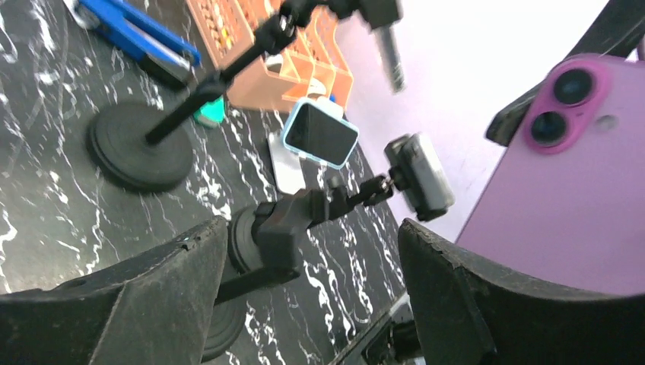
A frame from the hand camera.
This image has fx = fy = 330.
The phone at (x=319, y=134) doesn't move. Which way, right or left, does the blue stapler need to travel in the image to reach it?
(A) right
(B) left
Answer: A
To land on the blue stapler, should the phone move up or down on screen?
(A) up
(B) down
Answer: A
